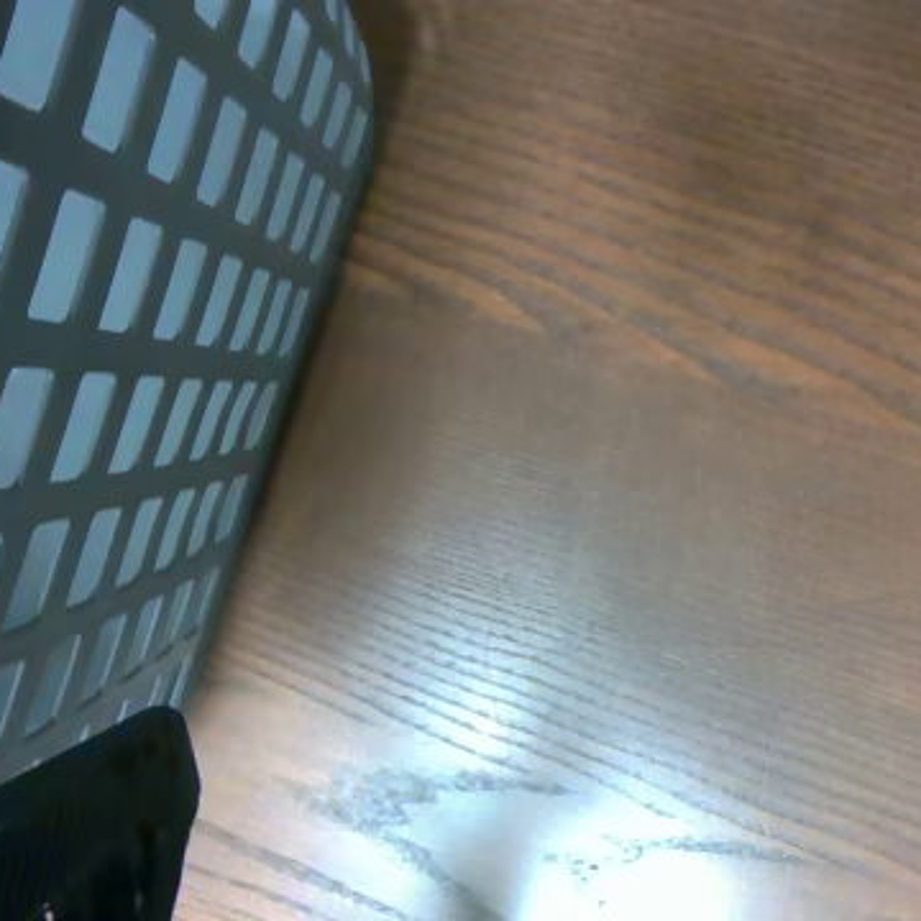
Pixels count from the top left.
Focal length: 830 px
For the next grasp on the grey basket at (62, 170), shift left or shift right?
left

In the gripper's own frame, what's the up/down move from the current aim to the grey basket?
2.1 in up relative to the gripper axis.

